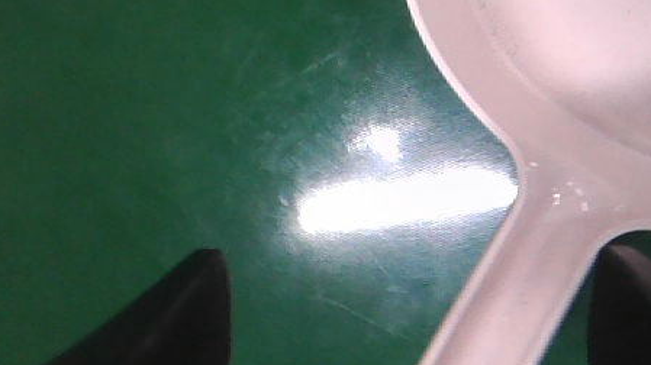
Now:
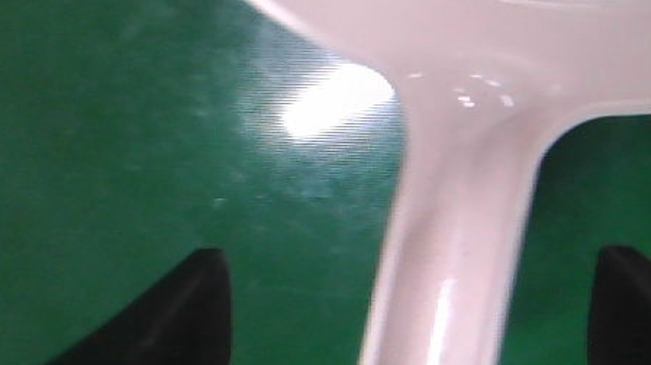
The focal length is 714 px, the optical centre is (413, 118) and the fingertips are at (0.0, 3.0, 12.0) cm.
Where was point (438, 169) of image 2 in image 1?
[528, 235]
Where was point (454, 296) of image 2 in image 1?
[505, 332]
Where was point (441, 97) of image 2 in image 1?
[542, 188]
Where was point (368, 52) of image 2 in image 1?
[511, 137]
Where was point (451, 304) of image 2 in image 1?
[500, 338]
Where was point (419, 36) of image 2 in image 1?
[543, 146]
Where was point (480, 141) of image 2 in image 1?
[562, 227]
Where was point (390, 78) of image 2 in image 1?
[520, 163]
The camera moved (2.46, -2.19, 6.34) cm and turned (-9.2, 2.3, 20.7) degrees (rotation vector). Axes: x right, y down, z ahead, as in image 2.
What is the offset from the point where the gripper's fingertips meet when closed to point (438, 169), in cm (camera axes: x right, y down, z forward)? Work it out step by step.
Match in image 1: (528, 235)
Lens distortion: small
Without the rotation = (528, 235) rotated by (9.2, -2.3, -20.7) degrees = (511, 79)
Parallax in y = 79 - 169 = -90 px
Pixels from centre = 79 - 118 = -39 px
Depth = (focal length × move down - pixels from centre × move ahead) / parallax = (714 × (-2.19) - (-39) × 6.34) / (-90) = (-1563.66 - (-247.26)) / (-90) = -1316.4 / (-90) = 14.6 cm
Right of the camera = (x - centre x) × depth / focal length = (438 - 413) × 14.6 / 714 = 0.5 cm
Down from the camera = (y - centre y) × depth / focal length = (169 - 118) × 14.6 / 714 = 1.0 cm
Offset = (right, down, depth) - fingertips = (0.5, 1.0, 14.6) - (0.0, 3.0, 12.0) = (0.5, -2.0, 2.6) cm
Would the fingertips close on that exact spot? no
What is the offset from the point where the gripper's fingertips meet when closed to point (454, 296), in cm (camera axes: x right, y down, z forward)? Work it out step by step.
Match in image 1: (505, 332)
Lens distortion: small
Without the rotation = (505, 332) rotated by (9.2, -2.3, -20.7) degrees = (521, 174)
Parallax in y = 174 - 296 = -122 px
Pixels from centre = 174 - 118 = 56 px
Depth = (focal length × move down - pixels from centre × move ahead) / parallax = (714 × (-2.19) - 56 × 6.34) / (-122) = (-1563.66 - 355.04) / (-122) = -1918.7 / (-122) = 15.7 cm
Right of the camera = (x - centre x) × depth / focal length = (454 - 413) × 15.7 / 714 = 0.9 cm
Down from the camera = (y - centre y) × depth / focal length = (296 - 118) × 15.7 / 714 = 3.9 cm
Offset = (right, down, depth) - fingertips = (0.9, 3.9, 15.7) - (0.0, 3.0, 12.0) = (0.9, 0.9, 3.7) cm
Would the fingertips close on that exact spot? no
